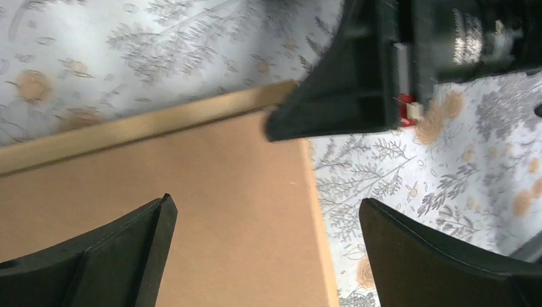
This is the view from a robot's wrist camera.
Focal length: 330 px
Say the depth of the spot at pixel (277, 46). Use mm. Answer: Approx. 276 mm
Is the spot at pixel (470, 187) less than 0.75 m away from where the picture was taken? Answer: Yes
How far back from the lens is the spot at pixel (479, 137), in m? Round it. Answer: Approx. 0.40 m
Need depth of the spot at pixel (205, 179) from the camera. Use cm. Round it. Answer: Approx. 23 cm
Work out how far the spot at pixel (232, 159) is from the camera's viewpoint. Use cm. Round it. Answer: Approx. 24 cm
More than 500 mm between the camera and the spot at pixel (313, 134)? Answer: No
